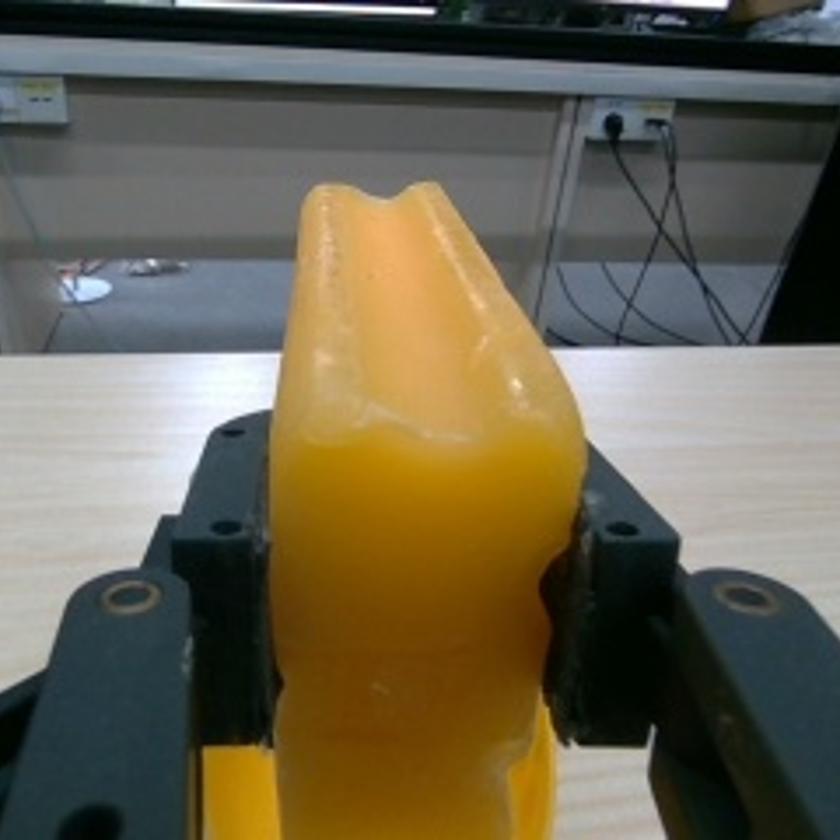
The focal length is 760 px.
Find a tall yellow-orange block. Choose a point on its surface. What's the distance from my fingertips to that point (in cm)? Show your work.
Where the fingertips would meet: at (393, 470), depth ≈ 11.4 cm
Tall yellow-orange block: at (428, 442), depth ≈ 7.1 cm
Forward = object depth - fingertip depth = 7.1 - 11.4 = -4.3 cm
Right of the fingertips ≈ 0.0 cm
Down from the fingertips ≈ -0.5 cm
Straight-line distance = √(forward² + right² + down²) = √((-4.3)² + 0.0² + (-0.5)²) = 4.3 cm
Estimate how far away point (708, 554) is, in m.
0.301
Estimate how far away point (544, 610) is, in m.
0.080
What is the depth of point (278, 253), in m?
1.494
